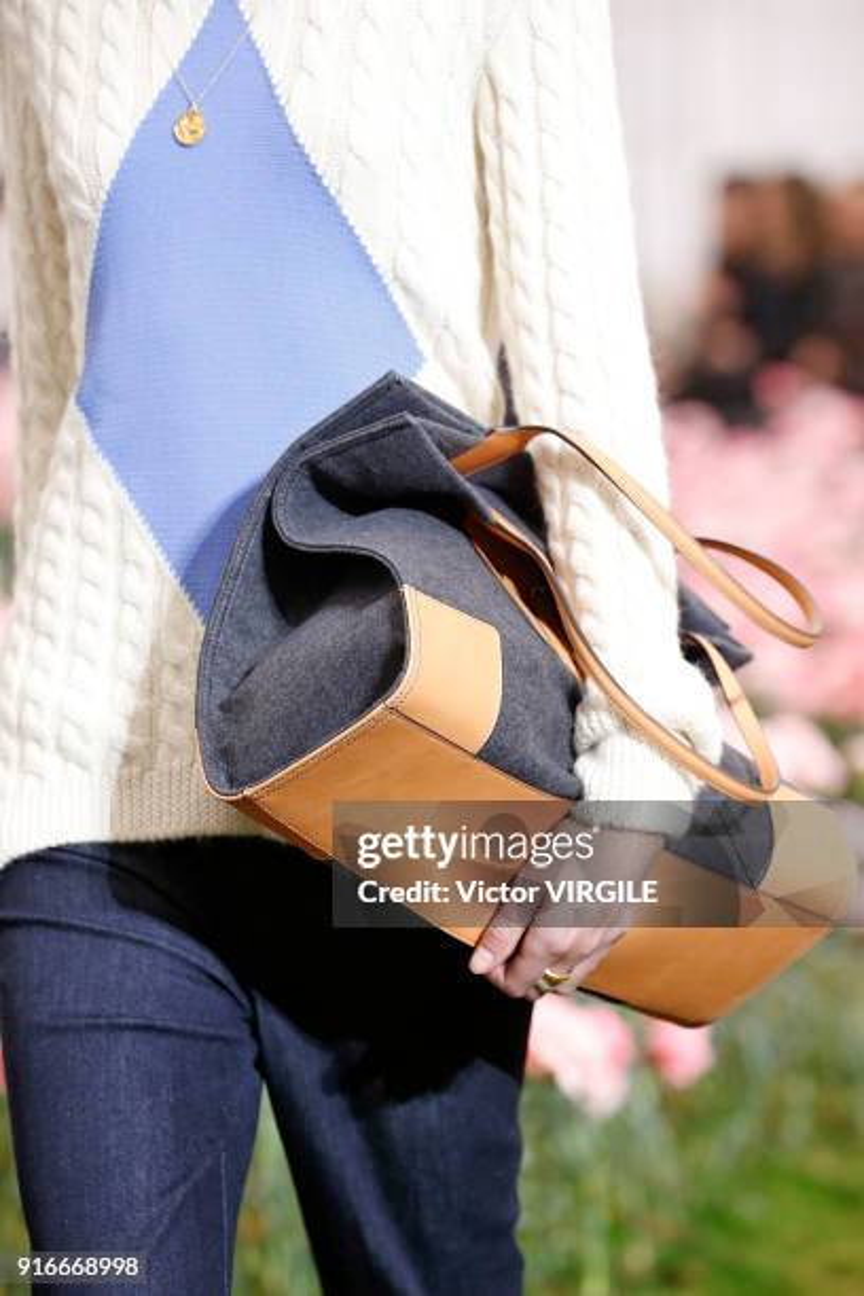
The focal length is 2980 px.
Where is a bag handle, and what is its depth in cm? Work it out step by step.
Pixel: (710, 570)
Edge pixels: (524, 426), (778, 786)
Apparent size = √((778 − 524)² + (786 − 426)²) = 441 px
Actual size ≈ 25.3 cm
Depth = focal length × actual size / apparent size = 2980 × 25.3 / 441 = 171.0 cm
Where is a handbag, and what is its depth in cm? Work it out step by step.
Pixel: (488, 682)
Edge pixels: (253, 505), (818, 937)
Apparent size = √((818 − 253)² + (937 − 505)²) = 711 px
Actual size ≈ 39.6 cm
Depth = focal length × actual size / apparent size = 2980 × 39.6 / 711 = 166.0 cm
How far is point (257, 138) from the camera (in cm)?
174.4
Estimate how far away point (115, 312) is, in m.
1.746
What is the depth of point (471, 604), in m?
1.640
